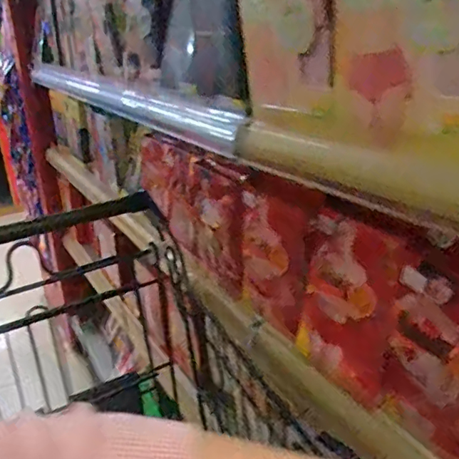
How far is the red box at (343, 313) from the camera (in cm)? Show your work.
Edges: (365, 223), (335, 383)
Physical size ≈ 15.8 cm
Size in pixels = √((365 − 335)² + (383 − 223)²) = 163 px
Focal length ≈ 510 px
Distance from the camera = focal length × physical size / size in pixels = 510 × 15.8 / 163 = 49.4 cm
